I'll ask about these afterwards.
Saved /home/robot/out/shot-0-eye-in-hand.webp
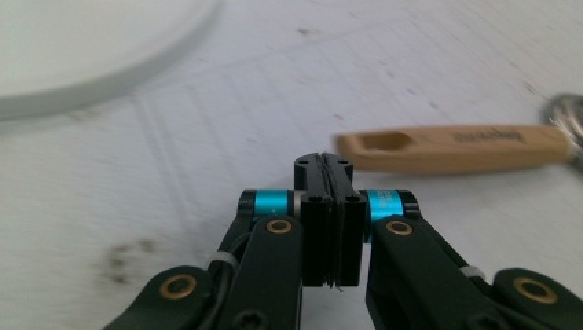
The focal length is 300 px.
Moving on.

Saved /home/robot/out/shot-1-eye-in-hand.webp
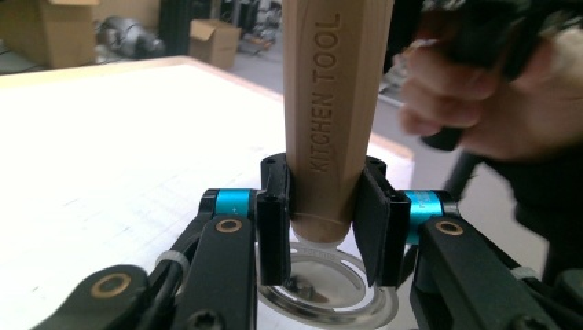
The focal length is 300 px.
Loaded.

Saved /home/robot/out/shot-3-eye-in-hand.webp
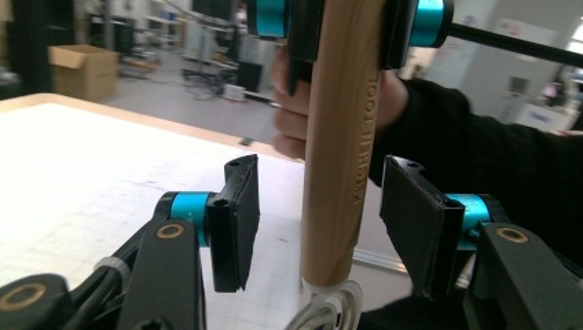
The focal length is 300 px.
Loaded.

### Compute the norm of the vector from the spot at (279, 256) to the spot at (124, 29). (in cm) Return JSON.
{"answer_cm": 392.8}

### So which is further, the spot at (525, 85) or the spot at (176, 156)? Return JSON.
{"answer": "spot at (525, 85)"}

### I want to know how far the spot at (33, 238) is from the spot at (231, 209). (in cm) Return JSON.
{"answer_cm": 30.3}

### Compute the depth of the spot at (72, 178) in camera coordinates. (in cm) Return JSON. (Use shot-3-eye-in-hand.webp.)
{"answer_cm": 36.6}

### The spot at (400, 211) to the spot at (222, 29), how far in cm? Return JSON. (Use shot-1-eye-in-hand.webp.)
{"answer_cm": 272.6}

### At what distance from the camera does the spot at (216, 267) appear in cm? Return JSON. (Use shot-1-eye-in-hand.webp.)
{"answer_cm": 5.7}

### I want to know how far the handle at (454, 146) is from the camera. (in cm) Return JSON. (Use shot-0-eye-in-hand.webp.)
{"answer_cm": 12.7}

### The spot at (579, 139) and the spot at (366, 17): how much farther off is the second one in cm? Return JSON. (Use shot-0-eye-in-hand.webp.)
{"answer_cm": 3.9}

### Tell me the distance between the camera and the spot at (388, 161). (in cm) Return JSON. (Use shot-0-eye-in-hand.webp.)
{"answer_cm": 12.4}

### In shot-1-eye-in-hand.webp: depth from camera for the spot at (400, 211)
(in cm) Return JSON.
{"answer_cm": 7.6}

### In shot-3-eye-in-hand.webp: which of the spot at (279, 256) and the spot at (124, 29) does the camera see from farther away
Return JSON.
{"answer": "spot at (124, 29)"}

